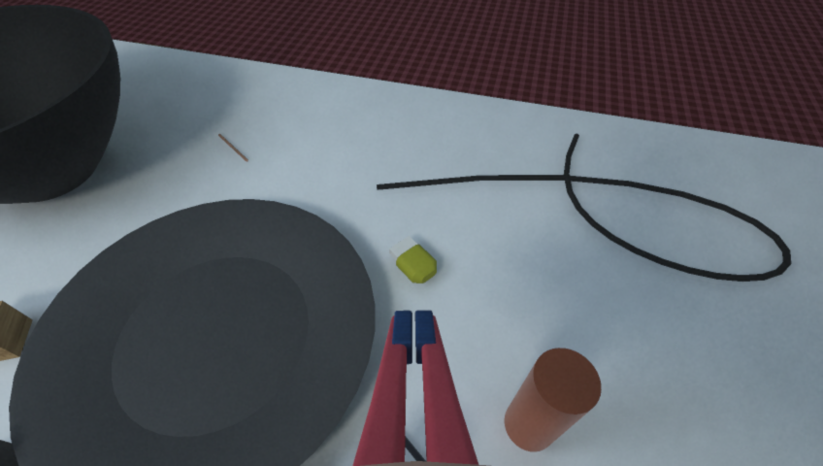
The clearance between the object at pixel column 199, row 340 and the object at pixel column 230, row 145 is 7.4cm.
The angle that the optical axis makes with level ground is 52 deg.
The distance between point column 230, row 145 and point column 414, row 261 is 25.4cm.
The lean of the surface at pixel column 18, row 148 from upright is 16 deg.
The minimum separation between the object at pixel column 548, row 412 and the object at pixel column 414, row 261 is 11.1cm.
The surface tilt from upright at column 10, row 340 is 0 deg.
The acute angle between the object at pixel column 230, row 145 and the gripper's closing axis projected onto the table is 46 deg.
